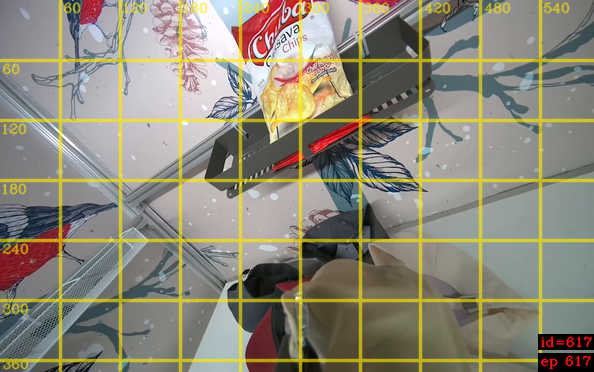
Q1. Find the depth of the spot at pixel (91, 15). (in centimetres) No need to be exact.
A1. 42

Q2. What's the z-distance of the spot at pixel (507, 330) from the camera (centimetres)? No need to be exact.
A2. 29

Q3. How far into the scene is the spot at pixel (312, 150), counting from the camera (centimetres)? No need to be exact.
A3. 35

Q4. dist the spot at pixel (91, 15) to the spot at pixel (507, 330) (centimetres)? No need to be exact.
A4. 89

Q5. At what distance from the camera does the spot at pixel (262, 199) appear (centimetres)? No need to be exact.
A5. 63

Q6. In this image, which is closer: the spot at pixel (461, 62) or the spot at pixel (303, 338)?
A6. spot at pixel (303, 338)

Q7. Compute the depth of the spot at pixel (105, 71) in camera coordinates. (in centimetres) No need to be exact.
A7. 48

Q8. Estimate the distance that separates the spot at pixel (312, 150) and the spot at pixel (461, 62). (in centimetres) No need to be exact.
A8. 34

